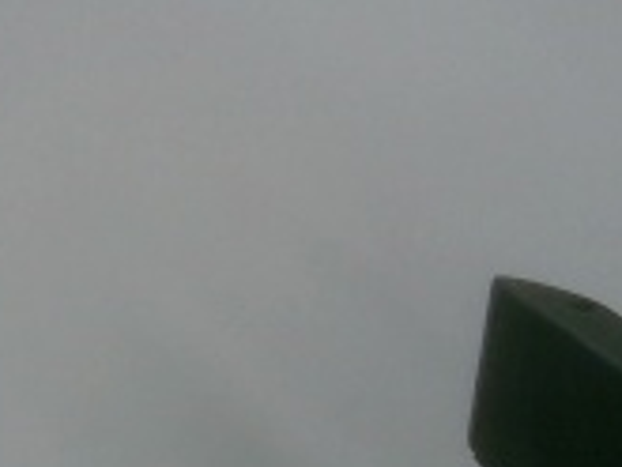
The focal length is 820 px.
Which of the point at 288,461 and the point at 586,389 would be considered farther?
the point at 288,461

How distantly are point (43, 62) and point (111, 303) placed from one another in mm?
106

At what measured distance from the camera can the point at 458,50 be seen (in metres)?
0.309

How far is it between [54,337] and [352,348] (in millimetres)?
81

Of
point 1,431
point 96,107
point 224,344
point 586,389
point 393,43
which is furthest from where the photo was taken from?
point 393,43

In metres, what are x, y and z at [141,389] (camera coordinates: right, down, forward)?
(-0.045, 0.041, 0.212)

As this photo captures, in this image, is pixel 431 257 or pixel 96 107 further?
pixel 96 107

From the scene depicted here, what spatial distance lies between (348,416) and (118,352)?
0.206 feet

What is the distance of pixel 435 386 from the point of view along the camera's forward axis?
0.225m

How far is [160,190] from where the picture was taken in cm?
25.4

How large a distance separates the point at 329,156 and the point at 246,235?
0.138 ft

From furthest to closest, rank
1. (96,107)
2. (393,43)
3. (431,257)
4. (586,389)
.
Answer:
(393,43) > (96,107) > (431,257) > (586,389)

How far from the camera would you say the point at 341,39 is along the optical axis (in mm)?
307

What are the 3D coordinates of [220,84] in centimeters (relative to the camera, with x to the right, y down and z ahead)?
(-3.2, -5.1, 28.6)

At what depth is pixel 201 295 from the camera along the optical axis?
0.232 metres

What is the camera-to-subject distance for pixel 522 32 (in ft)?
1.046

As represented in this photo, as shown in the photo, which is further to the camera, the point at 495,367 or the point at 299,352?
the point at 299,352

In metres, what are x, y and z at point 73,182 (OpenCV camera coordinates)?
(-0.075, -0.016, 0.251)

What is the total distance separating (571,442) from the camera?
0.088 metres

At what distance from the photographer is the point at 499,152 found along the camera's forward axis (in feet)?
0.920

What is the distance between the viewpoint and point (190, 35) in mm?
300

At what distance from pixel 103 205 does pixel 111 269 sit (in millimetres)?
24

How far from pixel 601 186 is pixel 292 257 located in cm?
10.1
